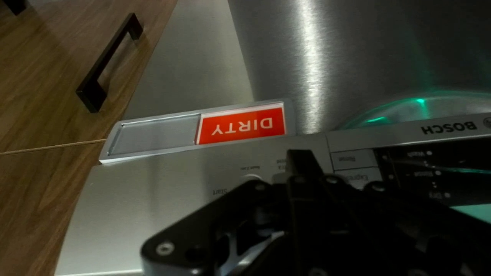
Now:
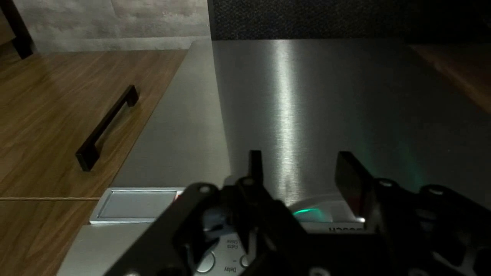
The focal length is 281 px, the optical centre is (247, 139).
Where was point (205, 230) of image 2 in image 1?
on the gripper
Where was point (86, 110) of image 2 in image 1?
[86, 52]
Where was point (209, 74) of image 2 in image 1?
out of view
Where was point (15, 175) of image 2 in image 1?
[19, 127]
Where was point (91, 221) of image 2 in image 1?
[101, 161]
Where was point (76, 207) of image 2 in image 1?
[88, 152]
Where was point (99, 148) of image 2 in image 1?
[106, 87]
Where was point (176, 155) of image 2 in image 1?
[193, 77]
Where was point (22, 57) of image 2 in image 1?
[16, 14]
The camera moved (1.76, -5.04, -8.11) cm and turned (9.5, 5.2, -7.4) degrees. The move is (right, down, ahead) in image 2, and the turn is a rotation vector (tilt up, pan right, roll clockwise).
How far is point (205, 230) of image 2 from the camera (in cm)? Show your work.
Same point in image 1: it moves with the camera, so can't triangulate
Depth ≈ 11.4 cm
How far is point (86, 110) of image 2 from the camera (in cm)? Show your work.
Same point in image 1: (86, 52)
Lens distortion: small
With the camera's turn undone = (86, 52) rotated by (-9.5, -5.2, 7.4) degrees = (68, 76)
Disparity in y = 76 - 110 = -34 px
Pixels from centre = 76 - 139 = -63 px
Depth = (focal length * move down - pixels from centre * move ahead) / disparity = (281 * (-5.04) - (-63) * (-8.11)) / (-34) = (-1416.24 - 510.93) / (-34) = -1927.17 / (-34) = 56.7 cm
